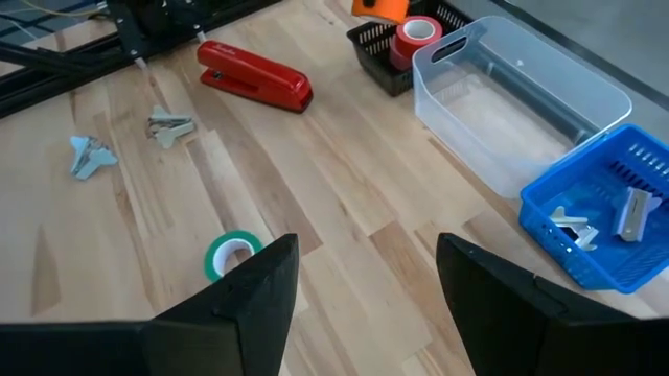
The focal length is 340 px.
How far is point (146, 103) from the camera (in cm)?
51.0
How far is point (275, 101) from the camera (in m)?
0.469
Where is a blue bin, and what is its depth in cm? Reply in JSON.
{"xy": [623, 162], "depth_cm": 35.9}
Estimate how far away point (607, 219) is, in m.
0.350
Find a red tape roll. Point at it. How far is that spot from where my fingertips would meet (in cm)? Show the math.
Where the fingertips would meet: pixel (373, 246), depth ≈ 10.9 cm
Red tape roll: pixel (419, 31), depth ≈ 46.9 cm
Forward = object depth - fingertip depth = 46.9 - 10.9 = 36.0 cm
Right of the fingertips ≈ 10.0 cm
Down from the fingertips ≈ -23.8 cm
Straight-line distance = √(forward² + right² + down²) = √(36.0² + 10.0² + (-23.8)²) = 44.3 cm
